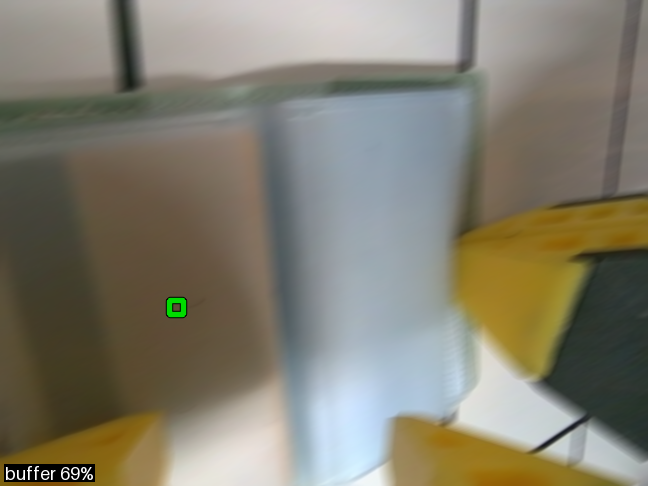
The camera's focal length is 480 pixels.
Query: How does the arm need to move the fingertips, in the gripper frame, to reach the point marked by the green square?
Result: 2.0 centimeters left, 2.2 centimeters up and 1.2 centimeters forward
